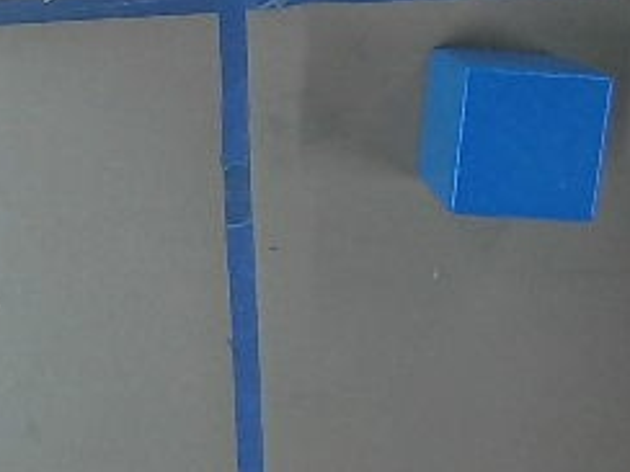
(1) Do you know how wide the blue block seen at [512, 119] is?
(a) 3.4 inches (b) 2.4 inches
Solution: b
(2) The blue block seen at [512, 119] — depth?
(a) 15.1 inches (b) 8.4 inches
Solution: a
